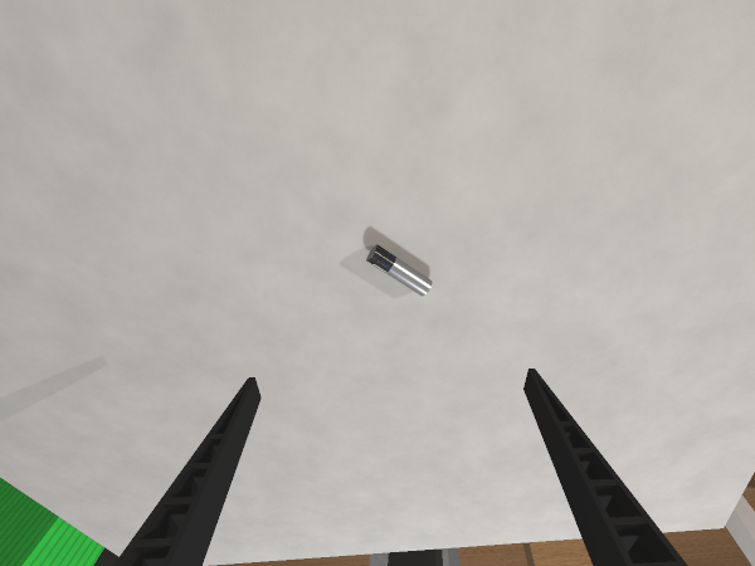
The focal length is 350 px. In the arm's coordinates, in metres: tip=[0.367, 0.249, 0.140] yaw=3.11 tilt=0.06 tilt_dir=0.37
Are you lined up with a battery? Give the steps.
Battery: at (399, 271)
Going straight down, the gripper lands at: (402, 201)
Error right in the picture ≈ -0.002 m
Error up in the picture ≈ -0.060 m
Picture right, in the arm's axes = (cos(yaw), sin(yaw)) = (cos(3.11), sin(3.11)) = (-1.000, 0.032)
Picture up, in the arm's axes = (-sin(yaw), cos(yaw)) = (-0.032, -1.000)
Move = error right × picture right + error up × picture up = -0.002 × (-1.000, 0.032) + (-0.060) × (-0.032, -1.000) = (0.004, 0.060) m
Target = tip + move = (0.367, 0.249) + (0.004, 0.060) = (0.371, 0.309) m
Distance to move = √(0.004² + 0.060²) = 0.060 m
Lined up (within 0.02 m)? 0.060 ≥ 0.02, so no
